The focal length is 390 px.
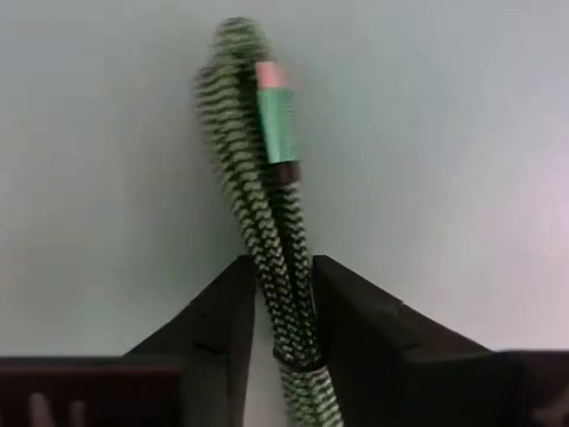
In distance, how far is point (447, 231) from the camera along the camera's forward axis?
103 millimetres

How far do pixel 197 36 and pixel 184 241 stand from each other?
0.048m

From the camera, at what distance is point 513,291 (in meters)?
0.109

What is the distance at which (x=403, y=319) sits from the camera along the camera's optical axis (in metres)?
0.071

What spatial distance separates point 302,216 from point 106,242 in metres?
0.048

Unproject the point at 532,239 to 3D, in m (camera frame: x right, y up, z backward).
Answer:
(0.066, -0.007, -0.108)

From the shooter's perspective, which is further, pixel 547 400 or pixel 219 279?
pixel 219 279

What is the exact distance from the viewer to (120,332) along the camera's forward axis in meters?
0.091

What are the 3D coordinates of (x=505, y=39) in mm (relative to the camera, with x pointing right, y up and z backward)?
(55, 44, -101)

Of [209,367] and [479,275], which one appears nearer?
[209,367]

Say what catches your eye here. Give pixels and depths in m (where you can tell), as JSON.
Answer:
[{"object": "green plug", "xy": [277, 125], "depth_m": 0.091}, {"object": "green cable", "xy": [268, 203]}]

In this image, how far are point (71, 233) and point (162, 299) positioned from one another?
2.7cm

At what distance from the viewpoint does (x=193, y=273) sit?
9.3 centimetres

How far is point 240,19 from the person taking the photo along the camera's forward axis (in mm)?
89

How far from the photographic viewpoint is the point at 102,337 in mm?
91

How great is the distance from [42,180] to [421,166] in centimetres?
9.1

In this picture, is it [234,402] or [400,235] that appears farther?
[400,235]

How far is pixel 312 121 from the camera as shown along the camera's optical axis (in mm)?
94
